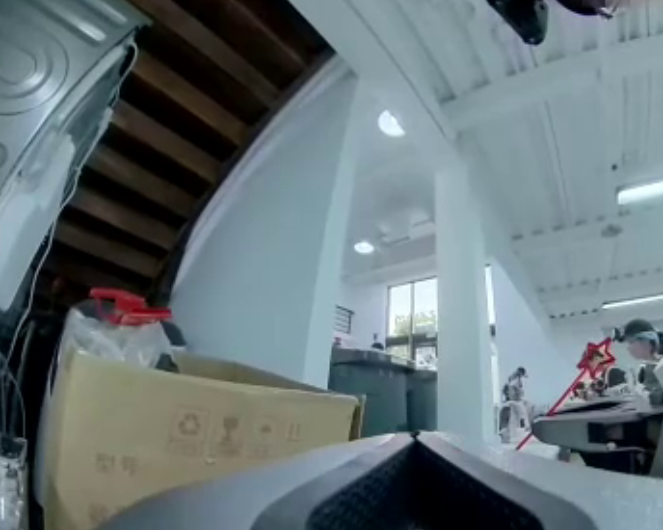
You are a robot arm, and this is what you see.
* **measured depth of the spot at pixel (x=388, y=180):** 319 centimeters.
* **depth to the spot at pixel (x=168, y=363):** 61 centimeters.
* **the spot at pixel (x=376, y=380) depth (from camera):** 118 centimeters.
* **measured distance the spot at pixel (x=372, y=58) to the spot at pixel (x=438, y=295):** 134 centimeters.
